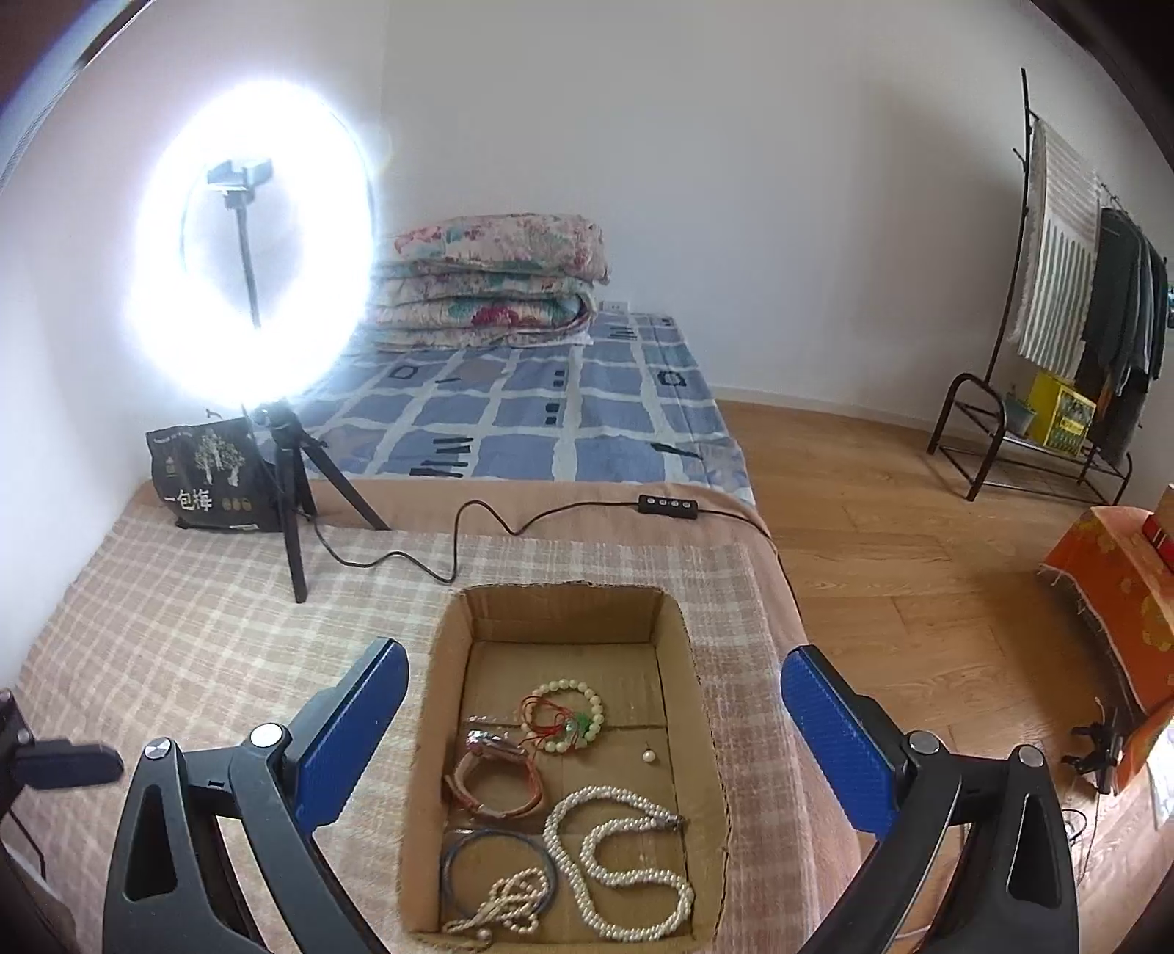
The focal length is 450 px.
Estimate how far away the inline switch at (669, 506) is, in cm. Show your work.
Physical size ≈ 7.1 cm
Opposite edges: (638, 502), (698, 510)
Apparent size = √((698 - 638)² + (510 - 502)²) = 61 px
Distance = focal length · physical size / apparent size = 450 · 7.1 / 61 = 52.4 cm
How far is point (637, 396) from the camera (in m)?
0.837
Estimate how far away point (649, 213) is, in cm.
122.9
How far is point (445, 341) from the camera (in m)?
1.034
